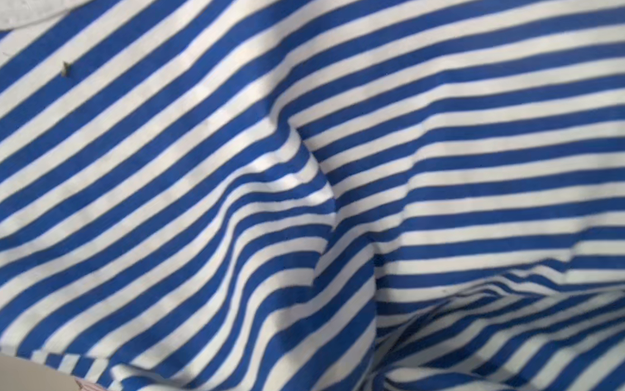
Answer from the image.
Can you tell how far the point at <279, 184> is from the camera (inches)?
5.1
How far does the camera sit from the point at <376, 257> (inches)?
5.4
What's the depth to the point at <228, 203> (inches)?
5.1
